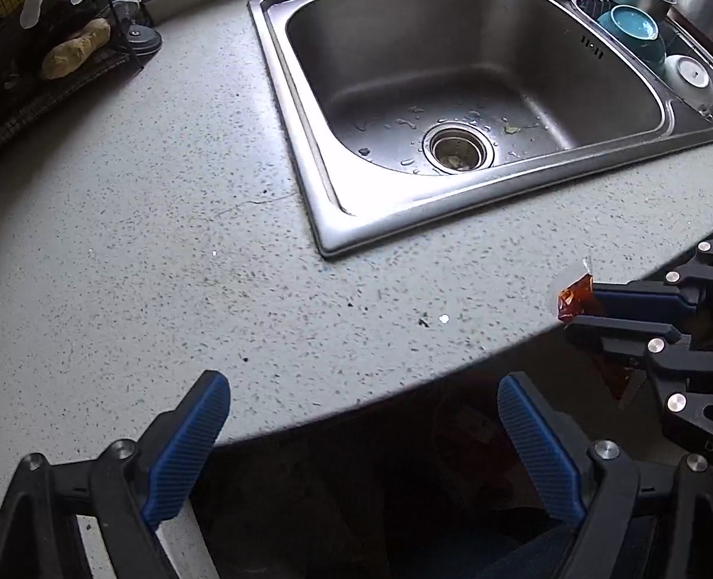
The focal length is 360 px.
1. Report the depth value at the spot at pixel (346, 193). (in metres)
Roughly 0.228 metres from the viewpoint.
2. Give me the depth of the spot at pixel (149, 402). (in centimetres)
About 18.7 centimetres.
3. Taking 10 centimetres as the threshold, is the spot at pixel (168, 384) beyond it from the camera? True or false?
True
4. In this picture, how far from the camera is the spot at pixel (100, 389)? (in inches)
Somewhere near 7.5 inches.
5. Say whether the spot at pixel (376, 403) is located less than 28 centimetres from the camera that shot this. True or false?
True
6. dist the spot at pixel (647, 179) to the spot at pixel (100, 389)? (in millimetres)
About 447 millimetres apart.
